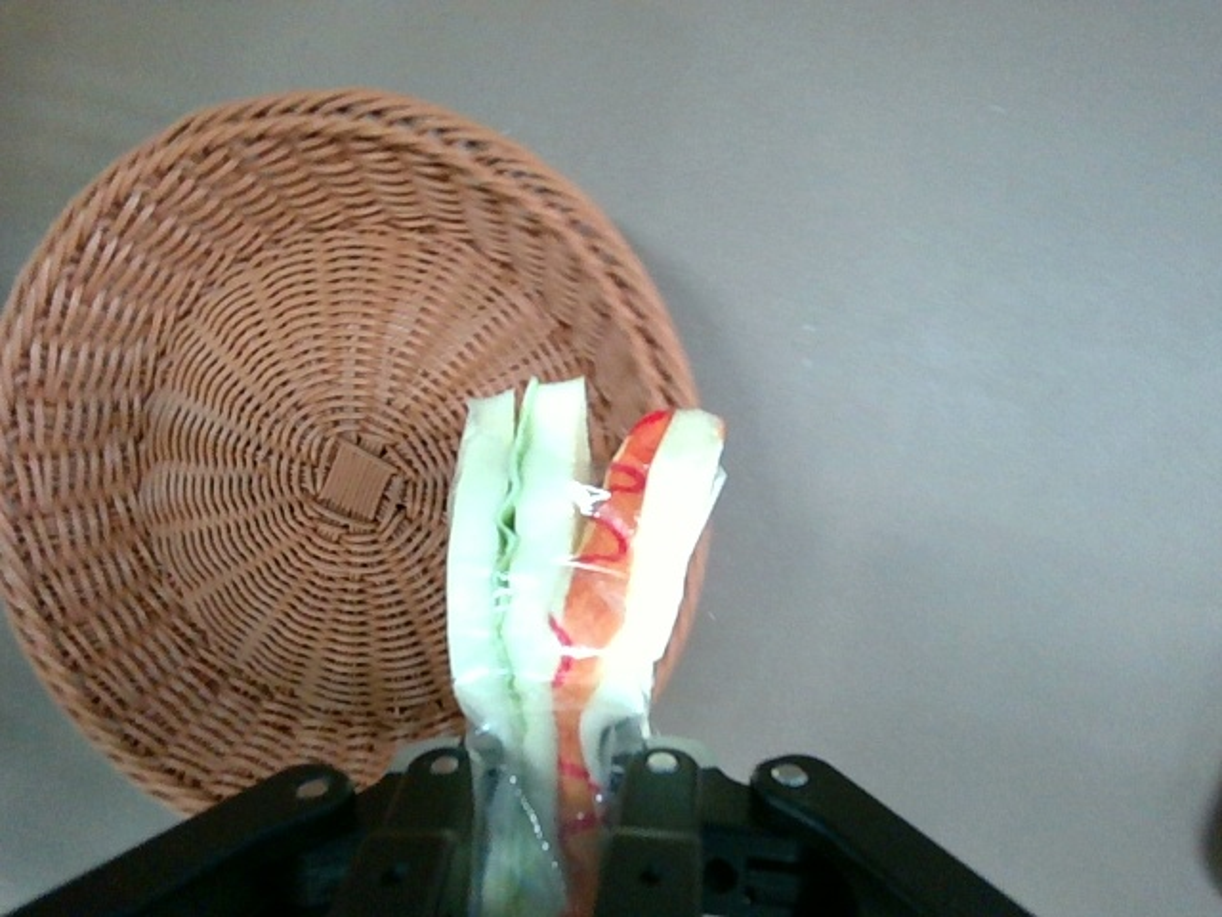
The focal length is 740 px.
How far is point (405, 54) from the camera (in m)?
0.314
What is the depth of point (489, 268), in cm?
30.2
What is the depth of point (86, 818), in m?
0.366
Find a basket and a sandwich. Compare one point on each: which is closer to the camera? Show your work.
Basket: pixel (251, 459), depth ≈ 32.0 cm
Sandwich: pixel (573, 574), depth ≈ 13.7 cm
Comparison: 13.7 < 32.0
Closer: sandwich
